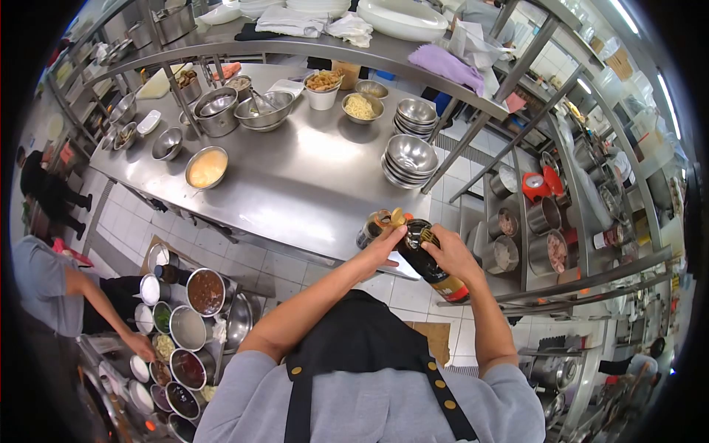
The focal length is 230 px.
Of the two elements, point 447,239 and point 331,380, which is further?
point 447,239

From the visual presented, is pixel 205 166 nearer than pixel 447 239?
No

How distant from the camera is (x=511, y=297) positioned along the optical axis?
1.176 m

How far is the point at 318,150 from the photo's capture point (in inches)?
33.02

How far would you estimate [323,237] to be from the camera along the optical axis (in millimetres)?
710

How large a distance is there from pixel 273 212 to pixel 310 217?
0.416 feet

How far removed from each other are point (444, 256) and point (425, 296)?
51.09 inches

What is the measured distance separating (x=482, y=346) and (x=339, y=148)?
794mm

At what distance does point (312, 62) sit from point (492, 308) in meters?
1.463

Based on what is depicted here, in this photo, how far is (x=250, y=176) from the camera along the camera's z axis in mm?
767

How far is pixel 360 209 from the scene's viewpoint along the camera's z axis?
30.22 inches

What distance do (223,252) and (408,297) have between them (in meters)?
1.409

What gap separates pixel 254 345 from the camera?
32.0 centimetres

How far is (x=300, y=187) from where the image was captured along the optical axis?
2.480ft

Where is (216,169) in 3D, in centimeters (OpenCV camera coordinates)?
(-48.9, -18.0, 65.9)

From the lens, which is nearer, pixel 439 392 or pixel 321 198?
pixel 439 392

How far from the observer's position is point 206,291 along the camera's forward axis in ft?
1.953

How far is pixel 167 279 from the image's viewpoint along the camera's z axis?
536 mm

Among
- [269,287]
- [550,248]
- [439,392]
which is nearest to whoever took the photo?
[439,392]

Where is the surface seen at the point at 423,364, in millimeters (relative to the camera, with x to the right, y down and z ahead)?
(93, 204, 268)

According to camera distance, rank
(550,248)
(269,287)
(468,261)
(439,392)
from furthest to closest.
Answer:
1. (269,287)
2. (550,248)
3. (468,261)
4. (439,392)

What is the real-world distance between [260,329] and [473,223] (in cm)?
162.6

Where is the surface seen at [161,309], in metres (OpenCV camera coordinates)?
(-0.768, 0.345, 0.585)
